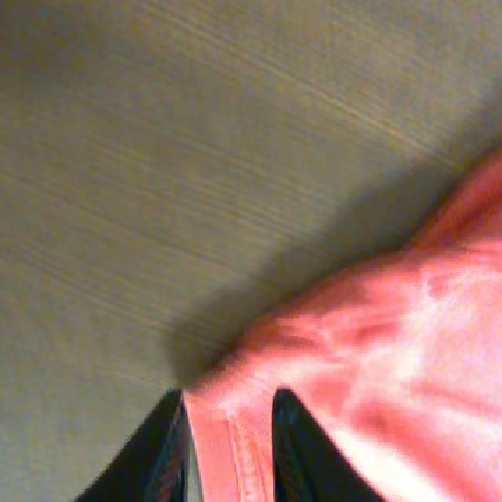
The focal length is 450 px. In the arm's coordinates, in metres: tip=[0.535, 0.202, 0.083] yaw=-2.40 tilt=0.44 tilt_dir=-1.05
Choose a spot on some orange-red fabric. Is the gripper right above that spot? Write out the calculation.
Orange-red fabric: pixel (476, 357)
Spot straight below the gripper: (209, 328)
Offset right in the image ≈ 0.116 m
Offset up in the image ≈ -0.014 m
Image right, in the arm's axes = (cos(yaw), sin(yaw)) = (cos(-2.40), sin(-2.40)) = (-0.737, -0.675)
Image up, in the arm's axes = (-sin(yaw), cos(yaw)) = (0.675, -0.737)
Move = offset right × image right + offset up × image up = 0.116 × (-0.737, -0.675) + (-0.014) × (0.675, -0.737) = (-0.095, -0.068) m
New position = tip + move = (0.535, 0.202) + (-0.095, -0.068) = (0.440, 0.134) m
Length of the move = √((-0.095)² + (-0.068)²) = 0.117 m
Lined up (within 0.02 m)? 0.117 ≥ 0.02, so no
